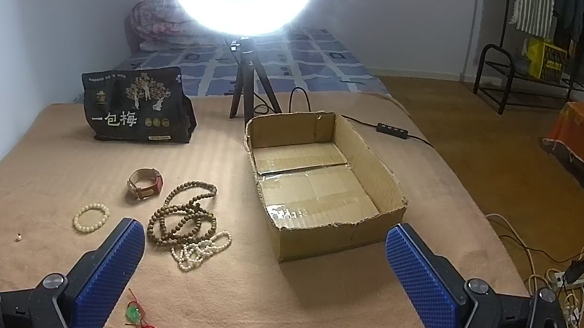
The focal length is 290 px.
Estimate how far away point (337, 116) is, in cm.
52.4
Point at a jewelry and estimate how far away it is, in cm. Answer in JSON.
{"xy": [95, 205], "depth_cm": 40.0}
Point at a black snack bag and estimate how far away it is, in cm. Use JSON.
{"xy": [127, 104], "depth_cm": 54.2}
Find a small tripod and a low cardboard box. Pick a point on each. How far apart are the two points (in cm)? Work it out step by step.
Small tripod: pixel (248, 61), depth ≈ 53.1 cm
Low cardboard box: pixel (327, 194), depth ≈ 42.2 cm
Gap in the image plane ≈ 25.6 cm
Depth gap = 53.1 - 42.2 = 10.9 cm
Total distance = √(gap in the image plane² + depth gap²) = √(25.6² + 10.9²) = 27.8 cm
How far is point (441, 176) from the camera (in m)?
0.456
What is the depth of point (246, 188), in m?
0.447
